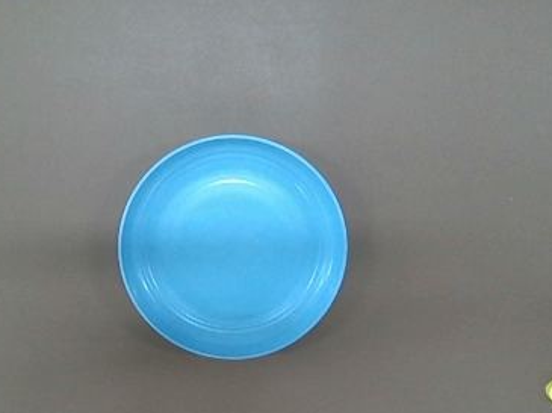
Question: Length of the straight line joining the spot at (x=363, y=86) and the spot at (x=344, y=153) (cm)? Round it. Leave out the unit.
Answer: 6

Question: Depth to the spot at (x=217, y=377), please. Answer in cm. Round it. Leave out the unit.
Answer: 54

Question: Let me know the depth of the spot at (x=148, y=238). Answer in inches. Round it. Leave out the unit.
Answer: 20

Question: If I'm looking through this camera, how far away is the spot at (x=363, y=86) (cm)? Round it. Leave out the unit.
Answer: 52

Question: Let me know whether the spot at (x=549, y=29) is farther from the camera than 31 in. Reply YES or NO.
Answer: NO

